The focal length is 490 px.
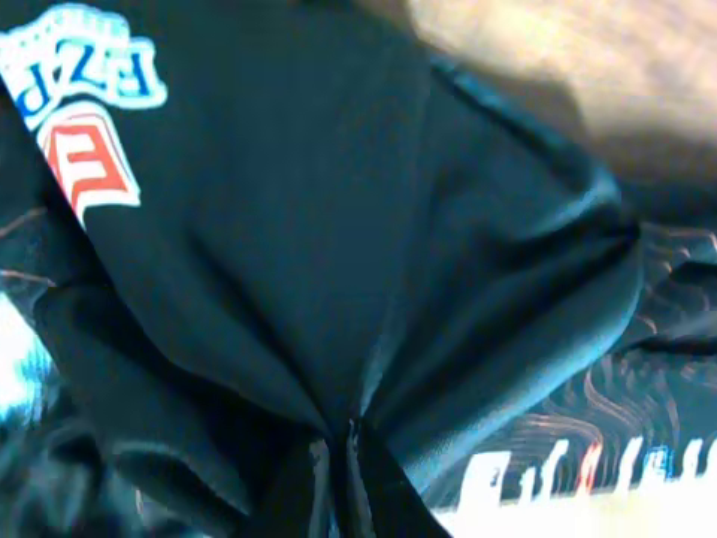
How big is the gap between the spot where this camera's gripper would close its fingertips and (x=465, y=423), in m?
0.072

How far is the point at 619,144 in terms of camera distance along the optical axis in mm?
203

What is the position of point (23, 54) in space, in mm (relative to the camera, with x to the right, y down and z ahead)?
(-85, -54, 118)

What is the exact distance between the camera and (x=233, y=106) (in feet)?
0.434

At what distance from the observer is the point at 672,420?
1.004ft

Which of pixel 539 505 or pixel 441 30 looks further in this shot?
pixel 539 505

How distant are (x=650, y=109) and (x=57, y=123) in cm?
21.3

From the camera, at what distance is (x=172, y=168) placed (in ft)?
0.416

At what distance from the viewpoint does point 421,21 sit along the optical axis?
158 mm

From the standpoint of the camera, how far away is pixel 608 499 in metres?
0.326

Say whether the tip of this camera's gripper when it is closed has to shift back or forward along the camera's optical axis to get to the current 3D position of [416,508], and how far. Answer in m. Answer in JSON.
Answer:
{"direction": "back", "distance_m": 0.035}

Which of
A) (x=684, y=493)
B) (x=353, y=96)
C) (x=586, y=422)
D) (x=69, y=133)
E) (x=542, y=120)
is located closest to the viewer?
(x=69, y=133)

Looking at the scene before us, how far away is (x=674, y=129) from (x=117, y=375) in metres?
0.232

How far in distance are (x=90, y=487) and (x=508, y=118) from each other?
215 mm

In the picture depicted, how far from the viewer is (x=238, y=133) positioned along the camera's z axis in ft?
0.436

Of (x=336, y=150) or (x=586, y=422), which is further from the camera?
(x=586, y=422)

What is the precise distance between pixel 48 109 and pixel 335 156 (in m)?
0.075

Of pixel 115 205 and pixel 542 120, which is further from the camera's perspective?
pixel 542 120

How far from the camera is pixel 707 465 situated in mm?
344

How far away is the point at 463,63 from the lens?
6.65 inches

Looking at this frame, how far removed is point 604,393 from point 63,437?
0.873 ft

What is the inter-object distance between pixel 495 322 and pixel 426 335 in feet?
0.084

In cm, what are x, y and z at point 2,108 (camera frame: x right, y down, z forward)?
(-10.0, -4.5, 13.0)

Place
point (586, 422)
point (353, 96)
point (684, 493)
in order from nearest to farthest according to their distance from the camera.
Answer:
1. point (353, 96)
2. point (586, 422)
3. point (684, 493)

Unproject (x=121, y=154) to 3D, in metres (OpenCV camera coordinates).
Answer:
(-0.062, -0.030, 0.124)

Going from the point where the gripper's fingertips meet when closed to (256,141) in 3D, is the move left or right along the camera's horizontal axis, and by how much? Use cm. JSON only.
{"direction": "left", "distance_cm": 2.4}

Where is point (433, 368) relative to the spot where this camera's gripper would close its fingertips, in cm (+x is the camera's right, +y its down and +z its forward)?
(2.8, -0.3, 5.8)
